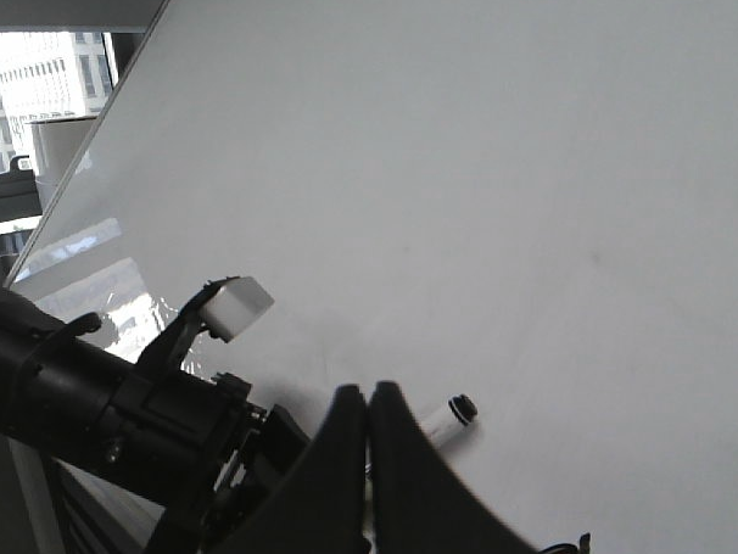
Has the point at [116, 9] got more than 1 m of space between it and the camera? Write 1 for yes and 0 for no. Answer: 0
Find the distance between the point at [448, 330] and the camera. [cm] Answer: Estimated at 35.6 cm.
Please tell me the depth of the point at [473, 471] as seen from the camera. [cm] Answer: Approximately 31.3 cm.
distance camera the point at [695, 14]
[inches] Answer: Approximately 12.9 in.
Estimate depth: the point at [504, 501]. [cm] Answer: It's about 29.7 cm away.
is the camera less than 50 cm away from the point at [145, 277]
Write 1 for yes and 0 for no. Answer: 0
